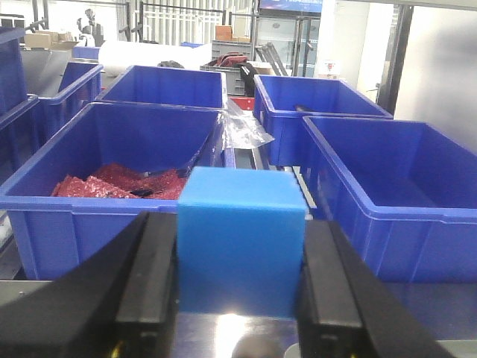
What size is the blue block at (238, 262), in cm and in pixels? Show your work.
True span ≈ 4.2 cm
Edges: (235, 312), (244, 170)
Span in pixels = √((244 - 235)² + (312 - 170)²) = 142 px
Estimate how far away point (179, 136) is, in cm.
95.6
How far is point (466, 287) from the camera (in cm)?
61.0
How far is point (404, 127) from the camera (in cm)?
98.1
